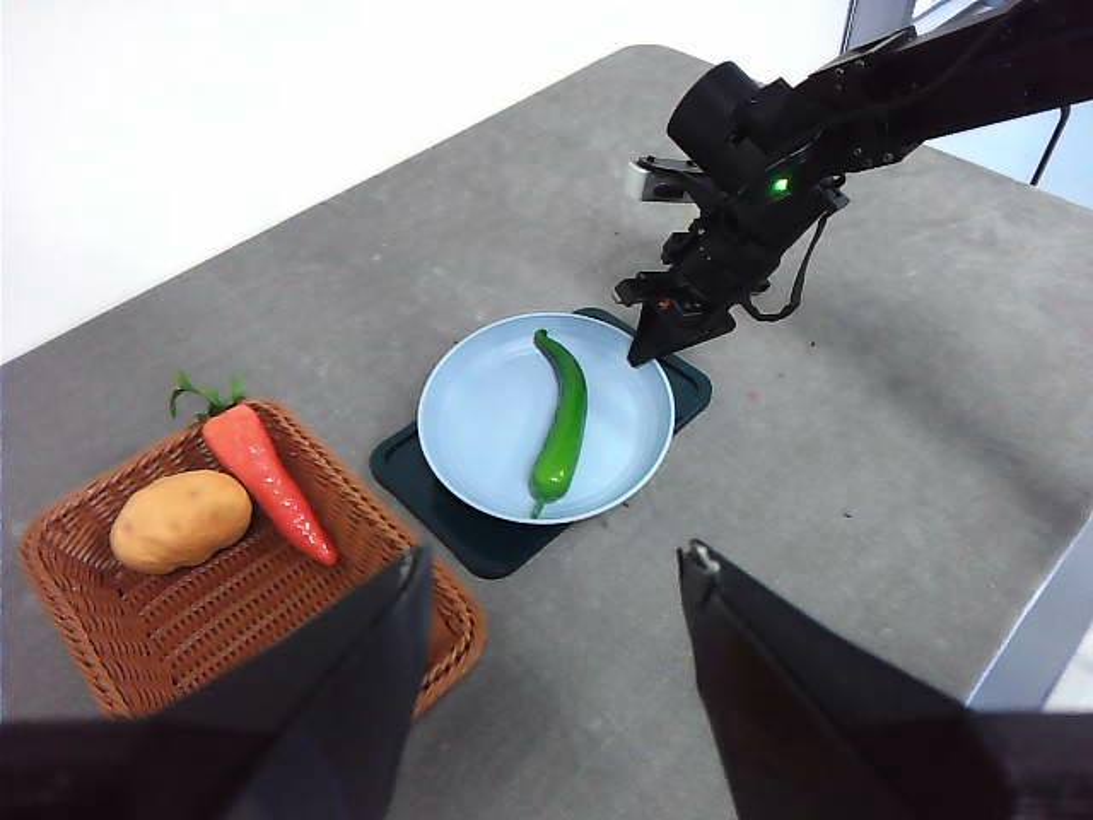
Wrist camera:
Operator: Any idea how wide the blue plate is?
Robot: 20.8 centimeters
